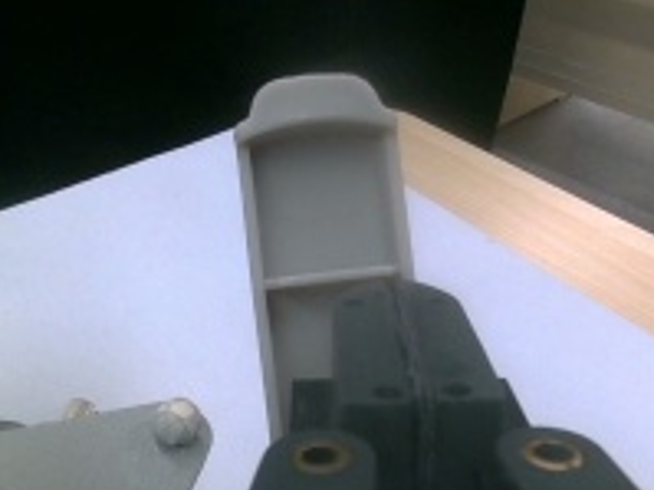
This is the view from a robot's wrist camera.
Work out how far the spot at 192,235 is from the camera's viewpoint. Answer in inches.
It's about 15.1 in away.
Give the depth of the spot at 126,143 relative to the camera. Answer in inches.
31.2 in.
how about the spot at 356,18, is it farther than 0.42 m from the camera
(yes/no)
Yes.
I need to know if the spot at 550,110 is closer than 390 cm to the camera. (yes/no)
Yes.
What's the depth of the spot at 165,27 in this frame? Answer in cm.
Its depth is about 76.9 cm.
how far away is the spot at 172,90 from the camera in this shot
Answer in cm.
80.7 cm or so.
